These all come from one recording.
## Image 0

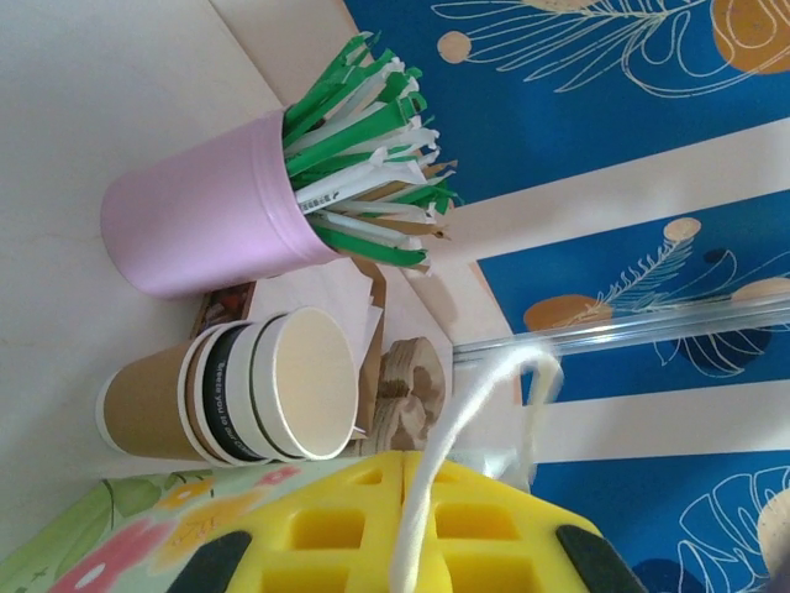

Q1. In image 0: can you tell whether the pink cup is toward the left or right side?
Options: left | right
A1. left

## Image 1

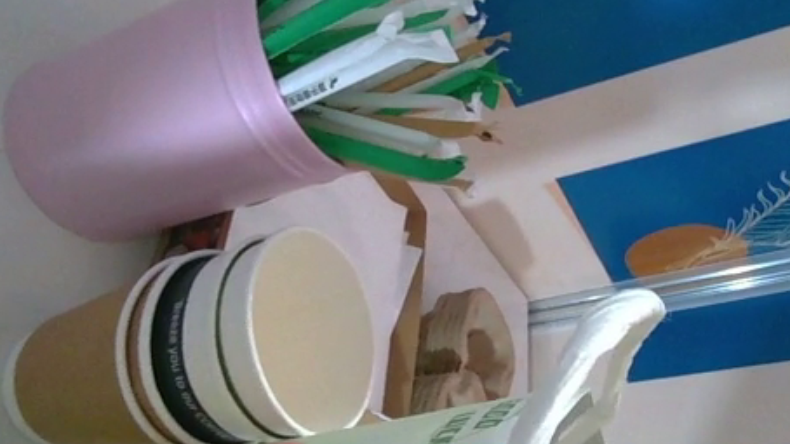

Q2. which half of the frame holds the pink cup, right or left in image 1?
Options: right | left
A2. left

